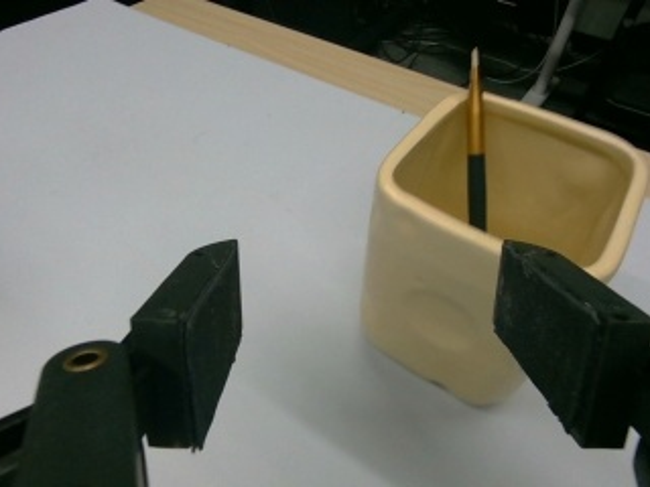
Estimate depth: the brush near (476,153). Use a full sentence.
The brush near (476,153) is at a depth of 18.5 cm.
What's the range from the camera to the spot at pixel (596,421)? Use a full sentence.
The spot at pixel (596,421) has a depth from the camera of 7.0 cm.
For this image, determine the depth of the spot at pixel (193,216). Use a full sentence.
The distance from the camera to the spot at pixel (193,216) comes out to 29.4 cm.
